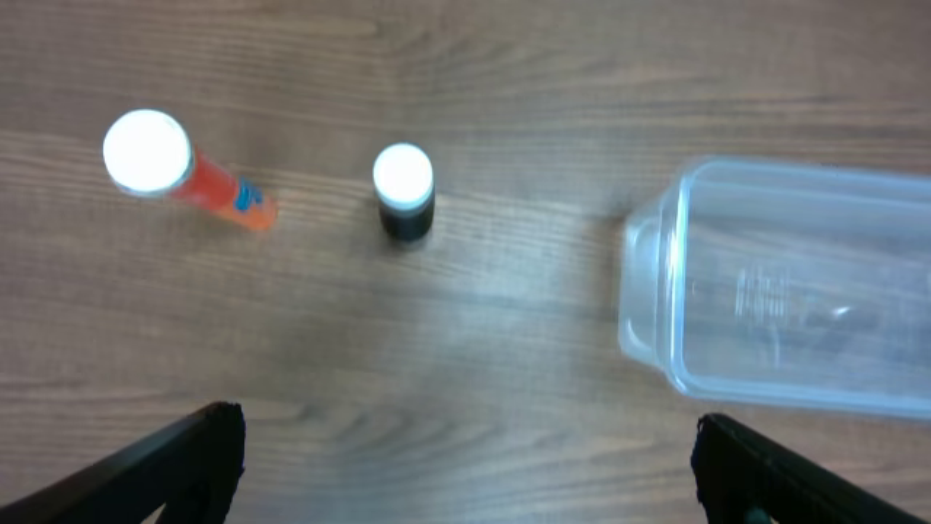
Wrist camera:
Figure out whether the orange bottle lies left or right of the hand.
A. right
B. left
B
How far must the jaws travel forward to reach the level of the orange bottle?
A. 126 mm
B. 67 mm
A
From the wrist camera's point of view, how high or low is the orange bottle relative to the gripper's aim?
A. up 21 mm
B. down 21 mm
A
